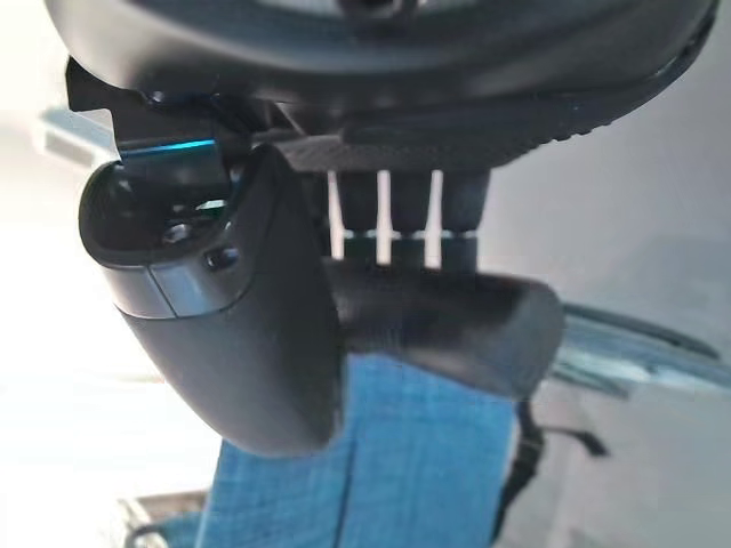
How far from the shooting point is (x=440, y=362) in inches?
3.75

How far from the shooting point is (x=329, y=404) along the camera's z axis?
0.306ft

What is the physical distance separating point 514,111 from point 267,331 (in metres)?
0.062

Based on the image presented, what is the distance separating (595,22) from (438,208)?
0.279 feet

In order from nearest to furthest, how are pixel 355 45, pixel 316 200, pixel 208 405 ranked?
1. pixel 355 45
2. pixel 208 405
3. pixel 316 200

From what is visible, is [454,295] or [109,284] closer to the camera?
[109,284]

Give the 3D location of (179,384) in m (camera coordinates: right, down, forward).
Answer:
(-0.042, 0.022, 0.078)

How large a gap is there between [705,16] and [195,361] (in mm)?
120

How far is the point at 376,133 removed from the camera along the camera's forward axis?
2.49 inches

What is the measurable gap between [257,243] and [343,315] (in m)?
0.047

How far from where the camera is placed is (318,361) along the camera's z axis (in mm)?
85

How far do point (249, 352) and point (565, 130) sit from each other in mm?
77

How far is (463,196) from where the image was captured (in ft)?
0.410

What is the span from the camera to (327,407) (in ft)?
0.303

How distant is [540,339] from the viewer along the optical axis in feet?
0.320

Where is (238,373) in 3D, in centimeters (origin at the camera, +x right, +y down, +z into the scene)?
(-2.7, 1.9, 7.5)

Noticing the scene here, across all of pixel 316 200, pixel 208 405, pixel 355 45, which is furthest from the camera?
pixel 316 200

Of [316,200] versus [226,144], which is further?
[316,200]

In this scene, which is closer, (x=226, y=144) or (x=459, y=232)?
(x=226, y=144)

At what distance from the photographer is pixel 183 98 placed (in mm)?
58

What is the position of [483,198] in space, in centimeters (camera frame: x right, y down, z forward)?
(4.5, -3.3, 13.0)

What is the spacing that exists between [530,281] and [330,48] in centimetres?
8.3

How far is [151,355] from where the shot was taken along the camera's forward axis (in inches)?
2.91
